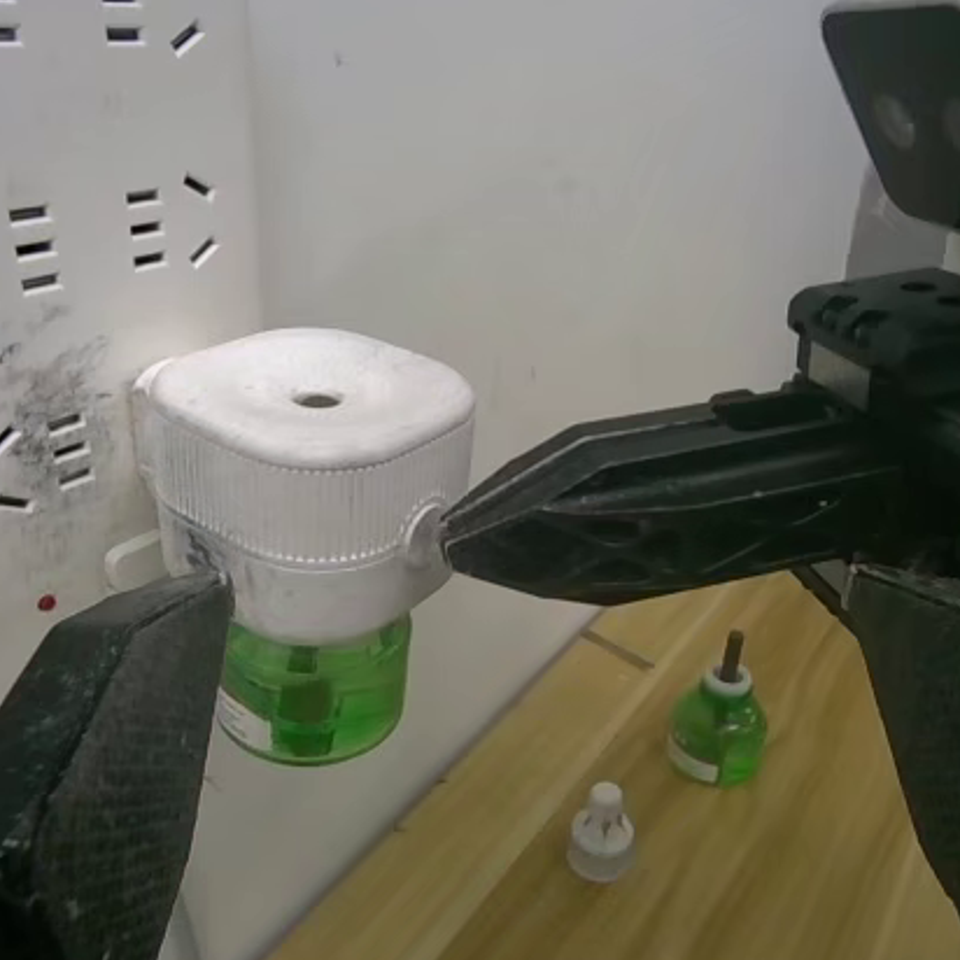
Prompt: narrower than 4 cm, the white cap at column 600, row 853?
Response: yes

Prompt: Which of the two, the green liquid bottle at column 306, row 707 or the white cap at column 600, row 853, is further from the camera? Answer in a sentence.
Response: It would be the white cap.

